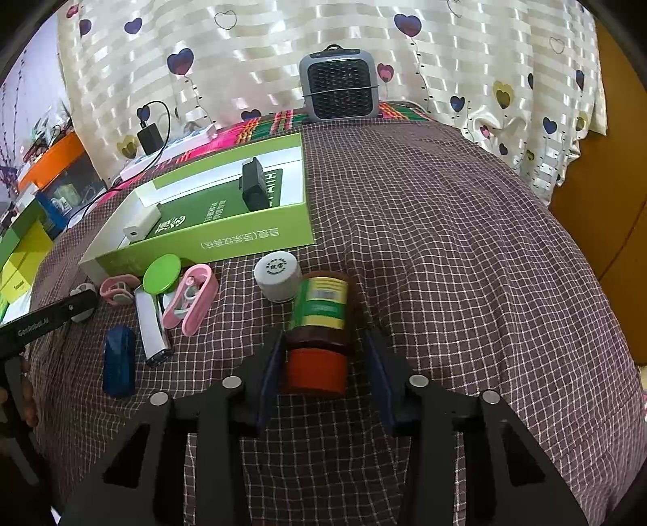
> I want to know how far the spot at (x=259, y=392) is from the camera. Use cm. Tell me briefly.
It's 7.3 cm away.
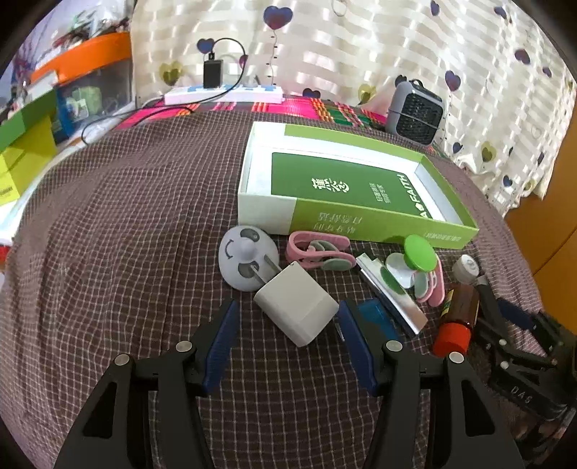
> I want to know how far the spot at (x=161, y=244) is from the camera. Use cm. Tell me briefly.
It's 14.6 cm away.
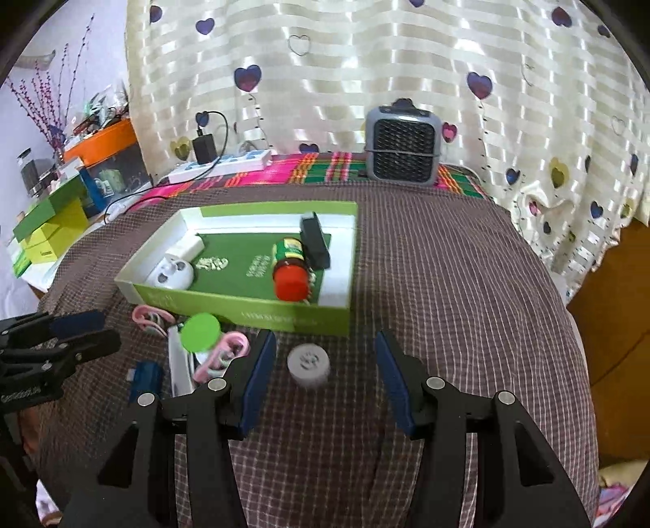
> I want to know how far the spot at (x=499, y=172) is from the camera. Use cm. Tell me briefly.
It's 43.1 cm away.
